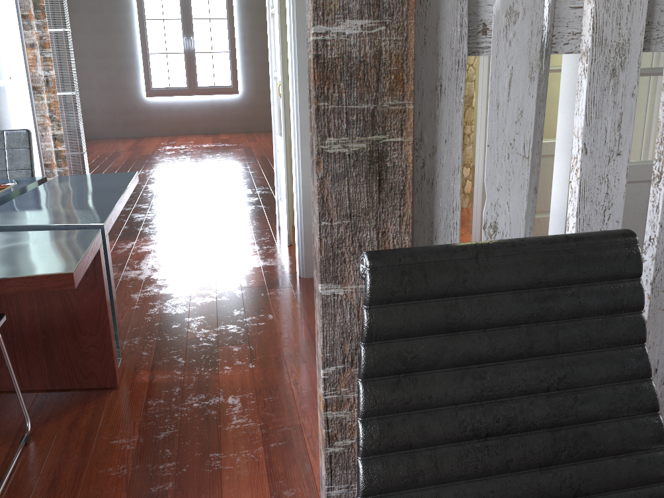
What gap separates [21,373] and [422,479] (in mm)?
2083

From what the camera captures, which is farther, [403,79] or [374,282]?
[403,79]

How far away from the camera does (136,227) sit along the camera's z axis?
4.67 metres

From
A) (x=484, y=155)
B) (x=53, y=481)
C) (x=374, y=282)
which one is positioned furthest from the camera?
(x=484, y=155)

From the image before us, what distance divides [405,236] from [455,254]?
293mm

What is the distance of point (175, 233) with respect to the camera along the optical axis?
4504 millimetres

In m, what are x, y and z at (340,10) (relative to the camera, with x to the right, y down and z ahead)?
(0.01, -0.39, 0.95)

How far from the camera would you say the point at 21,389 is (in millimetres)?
2402

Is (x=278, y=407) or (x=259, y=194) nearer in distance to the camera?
(x=278, y=407)

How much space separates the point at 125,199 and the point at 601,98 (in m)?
2.34

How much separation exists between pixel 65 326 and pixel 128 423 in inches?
18.6

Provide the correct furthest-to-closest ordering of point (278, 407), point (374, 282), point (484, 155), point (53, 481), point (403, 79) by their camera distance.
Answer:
point (484, 155) → point (278, 407) → point (53, 481) → point (403, 79) → point (374, 282)

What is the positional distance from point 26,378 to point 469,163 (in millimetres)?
3688

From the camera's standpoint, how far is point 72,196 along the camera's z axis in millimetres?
2819

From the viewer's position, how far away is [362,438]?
81cm

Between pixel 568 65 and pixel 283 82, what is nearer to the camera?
pixel 568 65

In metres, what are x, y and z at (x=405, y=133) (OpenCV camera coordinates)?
(0.13, -0.21, 1.04)

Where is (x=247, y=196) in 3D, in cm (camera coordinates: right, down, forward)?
(-81, -50, 563)

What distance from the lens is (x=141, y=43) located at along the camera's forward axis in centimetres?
965

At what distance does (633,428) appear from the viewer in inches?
34.7

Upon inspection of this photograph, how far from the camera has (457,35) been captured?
1041mm

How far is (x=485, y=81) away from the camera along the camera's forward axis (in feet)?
11.5

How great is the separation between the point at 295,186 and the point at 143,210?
91.9 inches
